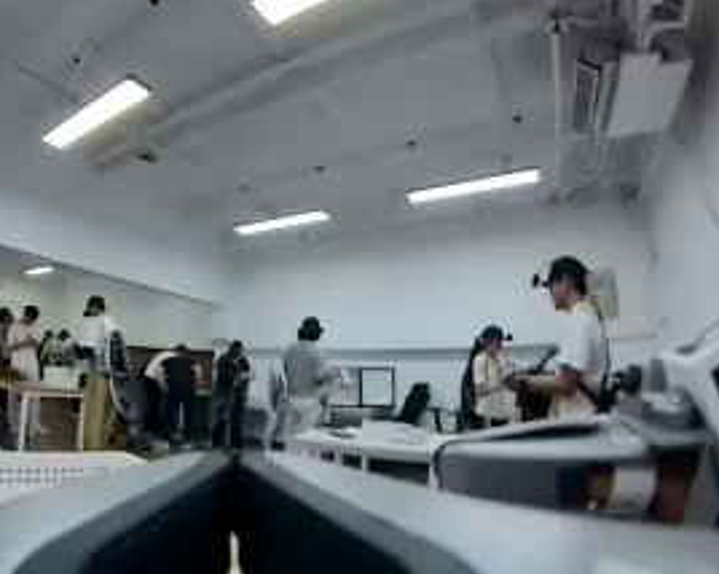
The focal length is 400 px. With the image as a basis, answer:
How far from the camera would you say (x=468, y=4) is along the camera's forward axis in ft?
7.16

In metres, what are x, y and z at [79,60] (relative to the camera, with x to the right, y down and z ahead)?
(-2.182, -1.896, 2.455)

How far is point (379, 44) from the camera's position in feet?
9.00

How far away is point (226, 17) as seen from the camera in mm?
2399

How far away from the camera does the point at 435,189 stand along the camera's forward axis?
12.271ft

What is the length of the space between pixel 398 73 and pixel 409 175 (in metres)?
1.55

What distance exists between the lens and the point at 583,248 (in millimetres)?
4665

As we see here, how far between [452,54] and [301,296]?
3.51m

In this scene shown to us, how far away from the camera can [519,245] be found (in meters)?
4.86

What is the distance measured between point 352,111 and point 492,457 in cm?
361.8

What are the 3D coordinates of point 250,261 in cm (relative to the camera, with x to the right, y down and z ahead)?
(-153.9, -36.2, 570.8)

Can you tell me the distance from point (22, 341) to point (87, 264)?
4.138 feet

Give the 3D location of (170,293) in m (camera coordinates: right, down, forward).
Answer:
(-2.370, 0.117, 4.770)

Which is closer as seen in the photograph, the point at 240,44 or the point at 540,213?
the point at 240,44

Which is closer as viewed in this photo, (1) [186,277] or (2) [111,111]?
(2) [111,111]

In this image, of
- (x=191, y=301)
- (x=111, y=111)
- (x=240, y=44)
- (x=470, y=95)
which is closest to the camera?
(x=111, y=111)

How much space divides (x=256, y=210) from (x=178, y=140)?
6.143ft

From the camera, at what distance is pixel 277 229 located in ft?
18.03

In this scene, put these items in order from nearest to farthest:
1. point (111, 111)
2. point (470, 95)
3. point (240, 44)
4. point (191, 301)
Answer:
point (111, 111) → point (240, 44) → point (470, 95) → point (191, 301)

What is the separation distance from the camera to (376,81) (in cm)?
312.9

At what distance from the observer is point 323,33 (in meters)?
2.66

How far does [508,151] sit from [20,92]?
4853 millimetres

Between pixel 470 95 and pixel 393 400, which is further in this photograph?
pixel 393 400
